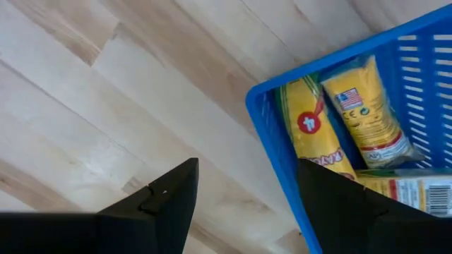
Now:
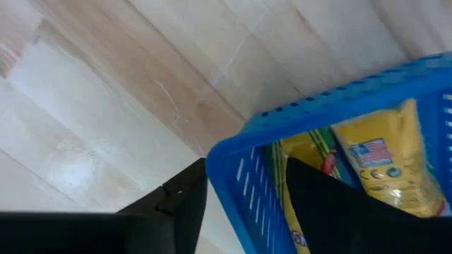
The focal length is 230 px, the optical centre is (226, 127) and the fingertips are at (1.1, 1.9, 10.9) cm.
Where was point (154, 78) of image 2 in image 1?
[197, 59]
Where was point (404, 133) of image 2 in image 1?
[369, 83]
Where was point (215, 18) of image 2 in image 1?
[236, 12]
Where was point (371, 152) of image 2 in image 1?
[349, 98]
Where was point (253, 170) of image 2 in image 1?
[270, 112]
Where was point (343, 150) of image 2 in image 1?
[330, 100]
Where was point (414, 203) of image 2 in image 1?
[379, 133]
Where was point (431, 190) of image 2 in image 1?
[391, 124]
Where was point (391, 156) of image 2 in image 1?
[362, 100]
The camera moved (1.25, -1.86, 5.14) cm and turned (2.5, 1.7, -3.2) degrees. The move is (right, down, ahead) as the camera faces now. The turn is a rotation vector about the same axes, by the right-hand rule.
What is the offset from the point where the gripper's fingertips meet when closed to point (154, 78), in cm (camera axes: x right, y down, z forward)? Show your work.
Match in image 1: (197, 59)
Lens distortion: small
Corrected for the turn = (197, 59) rotated by (-2.5, -1.7, 3.2) degrees = (194, 68)
Disparity in x = 194 - 154 = 40 px
Pixels from centre = 194 - 226 = -32 px
Depth = (focal length * move right - pixels from centre * move ahead) / disparity = (230 * 1.25 - (-32) * 5.14) / 40 = (287.5 - (-164.48)) / 40 = 451.98 / 40 = 11.3 cm
Right of the camera = (x - centre x) * depth / focal length = (154 - 226) * 11.3 / 230 = -3.5 cm
Down from the camera = (y - centre y) * depth / focal length = (78 - 127) * 11.3 / 230 = -2.4 cm
Offset = (right, down, depth) - fingertips = (-3.5, -2.4, 11.3) - (1.1, 1.9, 10.9) = (-4.6, -4.3, 0.4) cm
Would the fingertips close on that exact spot? no
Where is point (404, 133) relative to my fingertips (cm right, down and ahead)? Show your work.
Match in image 1: (369, 83)
Lens distortion: small
Corrected for the turn = (369, 83) rotated by (-2.5, -1.7, 3.2) degrees = (361, 102)
Disparity in x = 361 - 404 = -43 px
Pixels from centre = 361 - 226 = 135 px
Depth = (focal length * move right - pixels from centre * move ahead) / disparity = (230 * 1.25 - 135 * 5.14) / (-43) = (287.5 - 693.9) / (-43) = -406.4 / (-43) = 9.5 cm
Right of the camera = (x - centre x) * depth / focal length = (404 - 226) * 9.5 / 230 = 7.4 cm
Down from the camera = (y - centre y) * depth / focal length = (133 - 127) * 9.5 / 230 = 0.2 cm
Offset = (right, down, depth) - fingertips = (7.4, 0.2, 9.5) - (1.1, 1.9, 10.9) = (6.3, -1.7, -1.4) cm
Would the fingertips close on that exact spot? no
